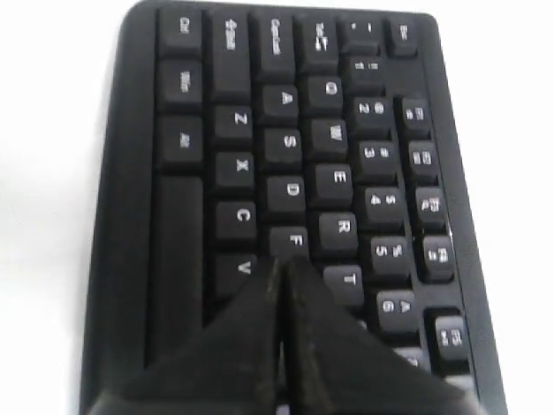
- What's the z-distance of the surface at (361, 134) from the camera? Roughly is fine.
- 0.17 meters
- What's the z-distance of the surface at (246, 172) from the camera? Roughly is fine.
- 0.16 meters
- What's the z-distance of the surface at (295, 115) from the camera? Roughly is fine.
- 0.17 meters
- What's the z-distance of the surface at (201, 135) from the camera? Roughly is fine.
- 0.16 meters
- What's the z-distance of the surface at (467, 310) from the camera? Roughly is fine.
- 0.16 meters
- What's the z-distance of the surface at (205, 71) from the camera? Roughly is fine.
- 0.17 meters
